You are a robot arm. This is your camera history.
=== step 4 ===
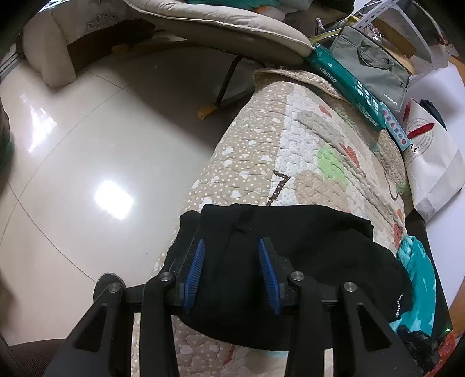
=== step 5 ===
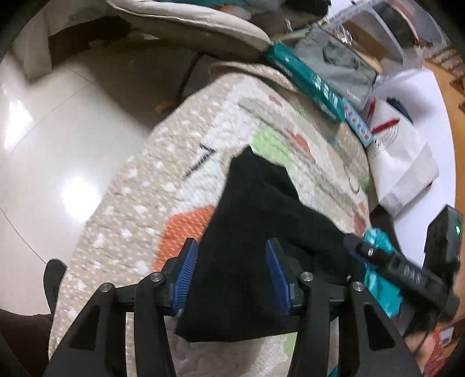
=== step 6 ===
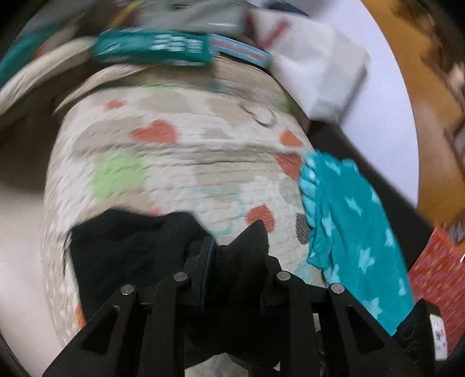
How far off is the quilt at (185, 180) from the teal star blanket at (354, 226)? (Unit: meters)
0.341
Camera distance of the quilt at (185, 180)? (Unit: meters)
0.292
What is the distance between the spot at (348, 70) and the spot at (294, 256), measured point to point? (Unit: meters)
0.582
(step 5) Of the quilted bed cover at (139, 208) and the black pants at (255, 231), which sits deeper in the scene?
black pants
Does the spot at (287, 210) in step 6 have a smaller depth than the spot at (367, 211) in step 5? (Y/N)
Y
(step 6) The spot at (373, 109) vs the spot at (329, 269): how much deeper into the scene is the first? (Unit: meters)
0.140
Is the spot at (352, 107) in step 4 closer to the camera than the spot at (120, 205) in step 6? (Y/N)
N
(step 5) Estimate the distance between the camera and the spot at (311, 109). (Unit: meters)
0.489
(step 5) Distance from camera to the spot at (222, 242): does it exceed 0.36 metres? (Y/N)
N
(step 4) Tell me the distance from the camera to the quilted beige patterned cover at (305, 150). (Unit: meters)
0.262
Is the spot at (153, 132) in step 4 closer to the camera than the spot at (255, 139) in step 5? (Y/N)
N
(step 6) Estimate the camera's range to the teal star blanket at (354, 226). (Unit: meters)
0.301
